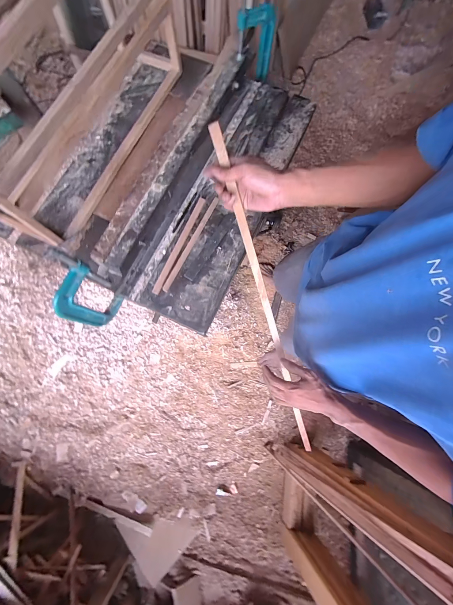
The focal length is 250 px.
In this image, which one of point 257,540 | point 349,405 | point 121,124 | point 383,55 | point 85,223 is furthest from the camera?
point 383,55

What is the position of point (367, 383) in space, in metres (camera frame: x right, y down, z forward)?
(0.221, 0.127, 0.400)

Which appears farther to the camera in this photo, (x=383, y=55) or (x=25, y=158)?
(x=383, y=55)

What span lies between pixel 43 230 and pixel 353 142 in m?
1.732

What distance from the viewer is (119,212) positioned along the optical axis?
2.090 feet

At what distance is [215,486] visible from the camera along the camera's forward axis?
48.38 inches

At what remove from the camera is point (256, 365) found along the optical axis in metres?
1.287

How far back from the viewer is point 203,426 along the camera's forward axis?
49.52 inches

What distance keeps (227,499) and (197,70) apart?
1.750 meters

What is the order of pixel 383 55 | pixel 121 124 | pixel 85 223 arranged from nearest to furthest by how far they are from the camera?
pixel 85 223, pixel 121 124, pixel 383 55

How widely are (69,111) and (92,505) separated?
4.979 ft

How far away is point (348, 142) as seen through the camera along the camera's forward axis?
1540mm

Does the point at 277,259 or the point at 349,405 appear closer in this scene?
the point at 349,405

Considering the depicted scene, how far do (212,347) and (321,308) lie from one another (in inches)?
34.58

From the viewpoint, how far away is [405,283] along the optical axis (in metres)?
0.263

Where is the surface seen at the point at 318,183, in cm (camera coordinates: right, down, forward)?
(13.5, -17.6, 37.6)

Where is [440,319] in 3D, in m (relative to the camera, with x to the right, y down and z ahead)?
(0.190, 0.015, 0.226)

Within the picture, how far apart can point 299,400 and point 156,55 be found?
1.069m

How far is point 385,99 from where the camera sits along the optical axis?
1.532 metres

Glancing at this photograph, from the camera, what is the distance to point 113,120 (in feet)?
2.500

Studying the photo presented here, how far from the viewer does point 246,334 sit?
129.1 centimetres

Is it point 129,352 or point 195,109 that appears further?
point 129,352

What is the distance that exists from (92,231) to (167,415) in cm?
94.4
